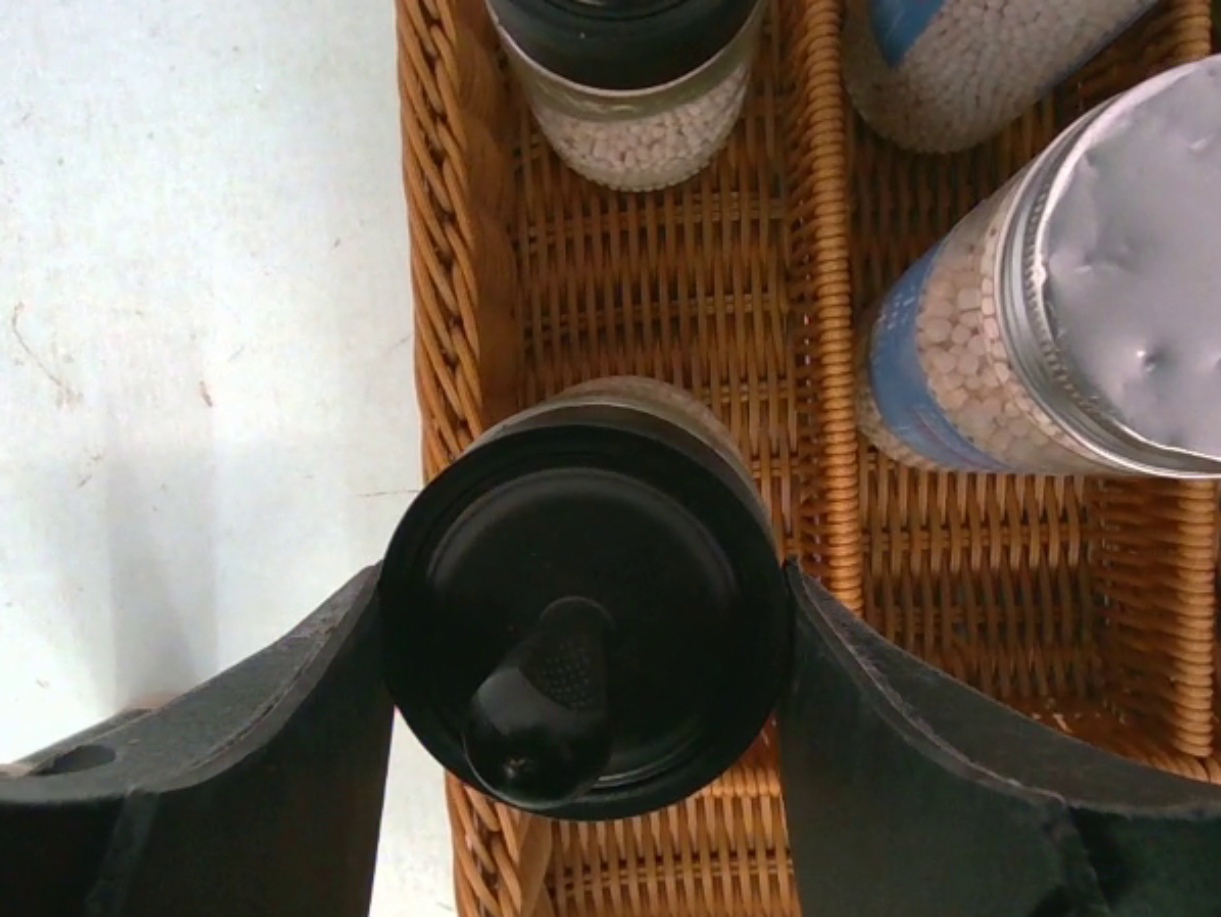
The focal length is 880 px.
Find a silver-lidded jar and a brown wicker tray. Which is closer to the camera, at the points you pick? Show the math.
Silver-lidded jar: at (1177, 317), depth ≈ 11.7 cm
Brown wicker tray: at (1205, 621), depth ≈ 21.1 cm
Comparison: 11.7 < 21.1
Closer: silver-lidded jar
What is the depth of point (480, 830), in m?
0.23
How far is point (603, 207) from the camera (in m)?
0.28
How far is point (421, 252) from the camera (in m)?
0.22
